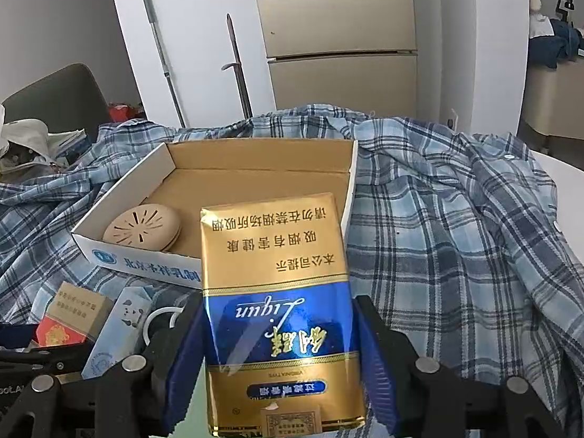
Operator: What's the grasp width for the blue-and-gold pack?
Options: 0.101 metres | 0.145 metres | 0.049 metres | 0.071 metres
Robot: 0.049 metres
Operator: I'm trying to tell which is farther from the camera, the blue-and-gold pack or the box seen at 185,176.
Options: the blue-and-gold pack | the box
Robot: the box
